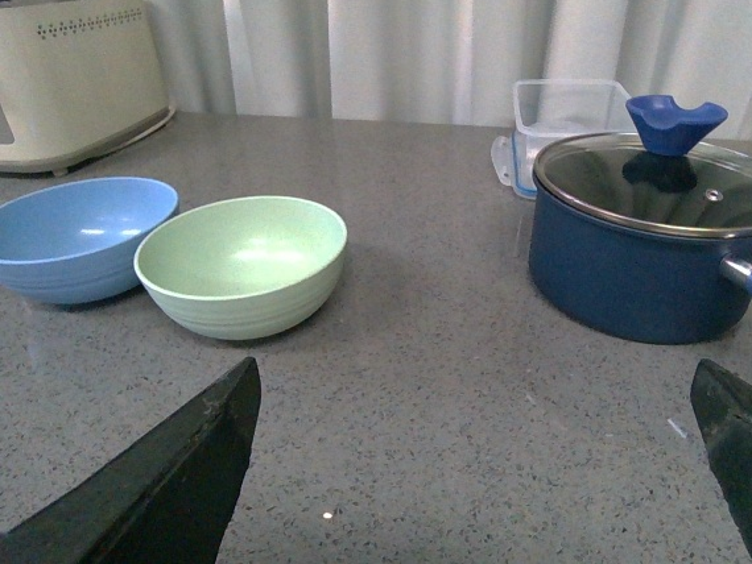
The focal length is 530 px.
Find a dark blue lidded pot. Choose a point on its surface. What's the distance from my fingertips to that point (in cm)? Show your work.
Where the fingertips would meet: pixel (464, 372), depth ≈ 10.0 cm
Dark blue lidded pot: pixel (658, 240), depth ≈ 30.5 cm
Ahead = object depth − fingertip depth = 30.5 − 10.0 = 20.5 cm
Right of the fingertips ≈ 13.0 cm
Down from the fingertips ≈ -3.1 cm
Total distance = √(ahead² + right² + down²) = √(20.5² + 13.0² + (-3.1)²) = 24.5 cm
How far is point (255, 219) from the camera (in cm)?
41.2
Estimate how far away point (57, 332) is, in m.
0.36
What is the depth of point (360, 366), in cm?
32.9
